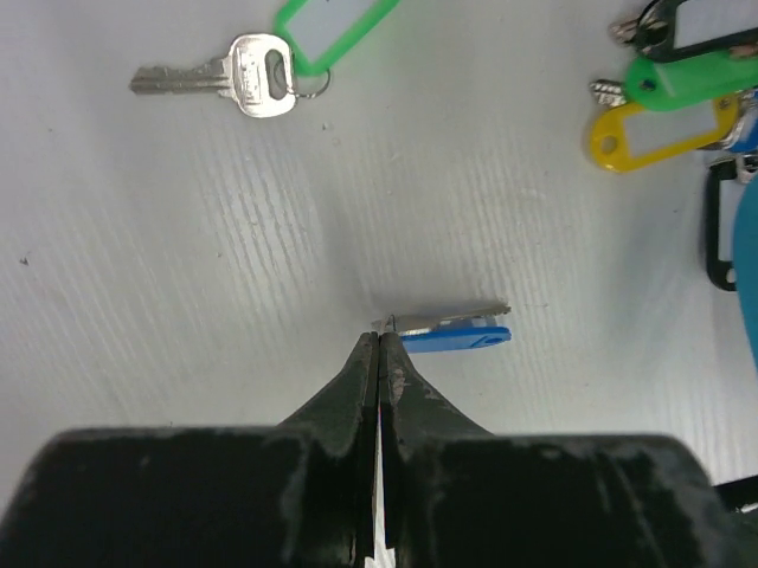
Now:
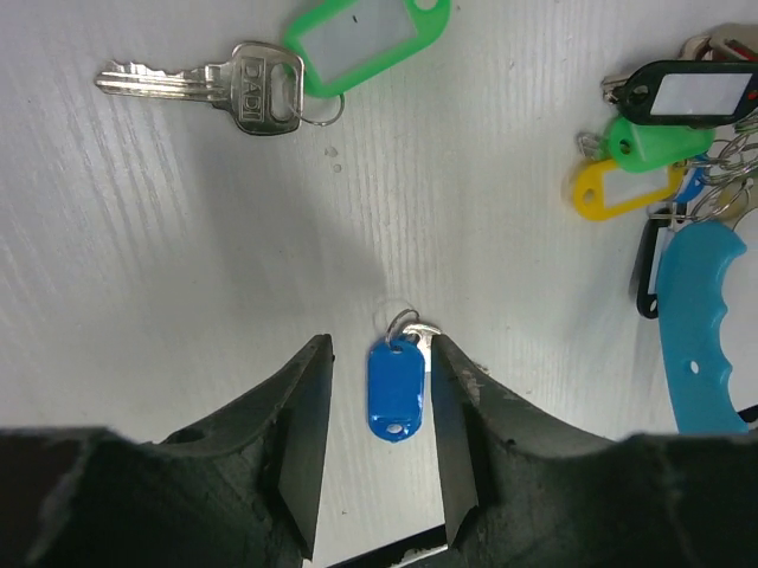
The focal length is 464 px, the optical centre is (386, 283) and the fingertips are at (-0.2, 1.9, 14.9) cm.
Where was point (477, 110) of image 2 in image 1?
[472, 71]
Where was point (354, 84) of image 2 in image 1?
[336, 58]
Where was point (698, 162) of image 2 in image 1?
[756, 101]
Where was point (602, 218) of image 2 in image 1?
[628, 168]
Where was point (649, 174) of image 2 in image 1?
[685, 113]
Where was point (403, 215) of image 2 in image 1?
[406, 185]
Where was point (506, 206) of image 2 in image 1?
[518, 166]
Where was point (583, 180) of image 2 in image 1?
[600, 127]
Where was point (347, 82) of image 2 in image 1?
[331, 57]
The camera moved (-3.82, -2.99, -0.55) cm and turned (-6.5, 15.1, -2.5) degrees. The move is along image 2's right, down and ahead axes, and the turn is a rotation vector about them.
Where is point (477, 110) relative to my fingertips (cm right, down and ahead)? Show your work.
Same point in image 1: (472, 71)
Lens distortion: small
Without the rotation = (472, 71) rotated by (6.5, -15.1, 2.5) degrees = (361, 9)
Shift in x = 361 - 477 = -116 px
Pixels from centre = 361 - 386 = -25 px
Depth = (focal length · move right - pixels from centre · move ahead) / shift = (464 · (-3.82) - (-25) · (-0.55)) / (-116) = (-1772.48 - 13.75) / (-116) = -1786.23 / (-116) = 15.4 cm
Right of the camera = (x - centre x) · depth / focal length = (477 - 386) · 15.4 / 464 = 3.0 cm
Down from the camera = (y - centre y) · depth / focal length = (110 - 283) · 15.4 / 464 = -5.7 cm
Offset = (right, down, depth) - fingertips = (3.0, -5.7, 15.4) - (-0.2, 1.9, 14.9) = (3.2, -7.6, 0.5) cm
Between the fingers? no
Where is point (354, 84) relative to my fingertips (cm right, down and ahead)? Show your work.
Same point in image 1: (336, 58)
Lens distortion: small
Without the rotation = (336, 58) rotated by (6.5, -15.1, 2.5) degrees = (210, -35)
Shift in x = 210 - 354 = -144 px
Pixels from centre = 210 - 386 = -176 px
Depth = (focal length · move right - pixels from centre · move ahead) / shift = (464 · (-3.82) - (-176) · (-0.55)) / (-144) = (-1772.48 - 96.8) / (-144) = -1869.28 / (-144) = 13.0 cm
Right of the camera = (x - centre x) · depth / focal length = (354 - 386) · 13.0 / 464 = -0.9 cm
Down from the camera = (y - centre y) · depth / focal length = (84 - 283) · 13.0 / 464 = -5.6 cm
Offset = (right, down, depth) - fingertips = (-0.9, -5.6, 13.0) - (-0.2, 1.9, 14.9) = (-0.7, -7.5, -1.9) cm
Between the fingers? no
